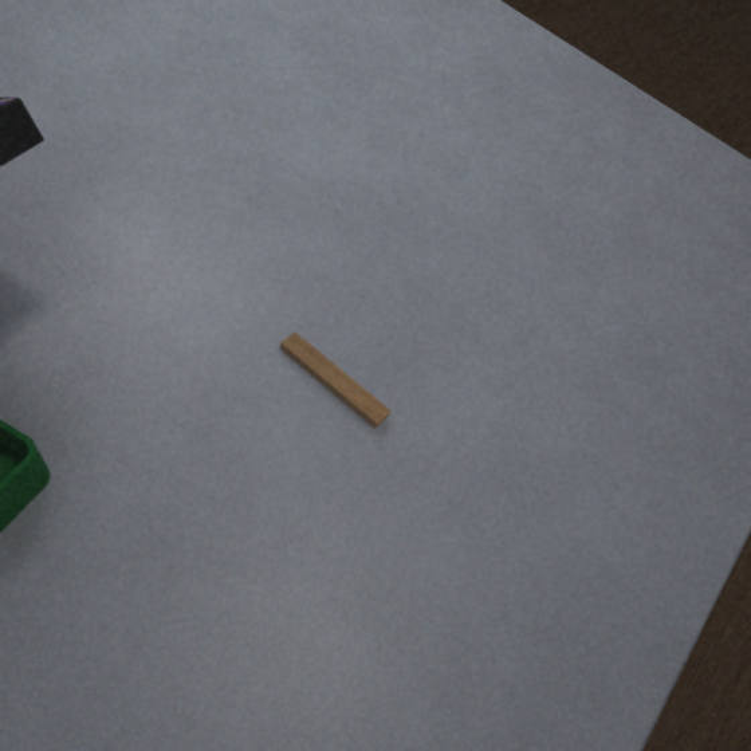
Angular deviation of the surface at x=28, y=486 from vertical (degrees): 0
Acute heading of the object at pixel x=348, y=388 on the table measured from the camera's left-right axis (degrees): 39
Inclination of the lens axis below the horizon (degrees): 54
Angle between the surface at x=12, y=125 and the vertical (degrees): 25
